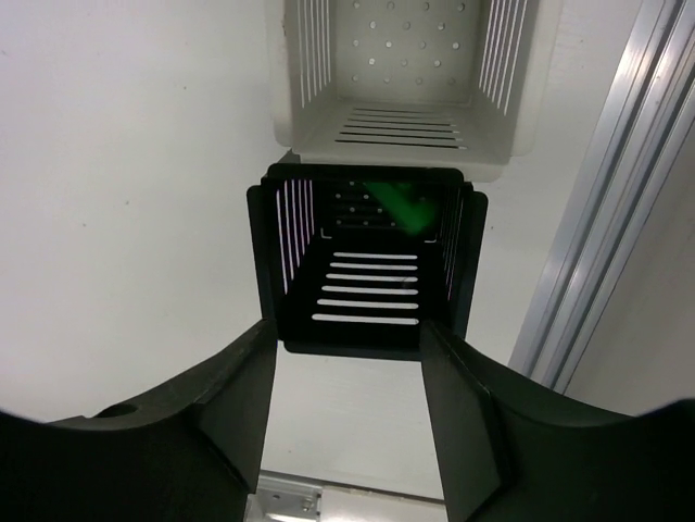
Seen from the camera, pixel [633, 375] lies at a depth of 11.7 inches.
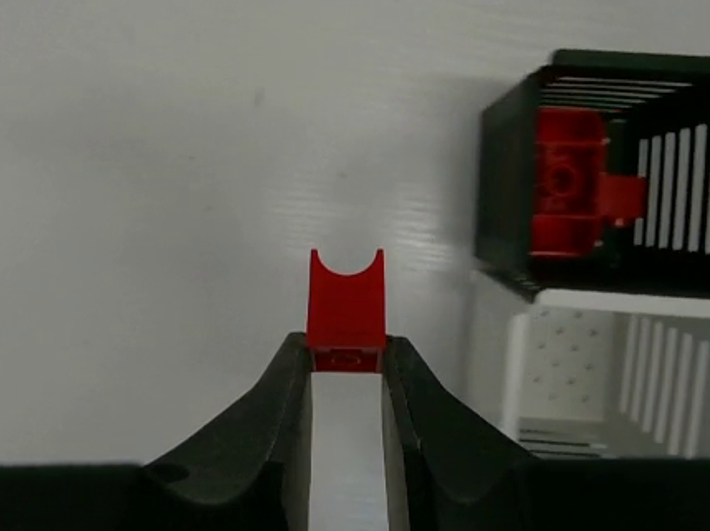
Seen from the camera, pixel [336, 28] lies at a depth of 12.6 inches.
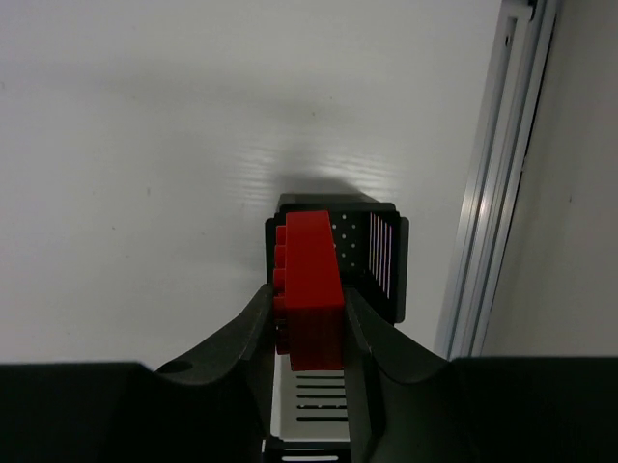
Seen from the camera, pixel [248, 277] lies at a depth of 13.4 inches.
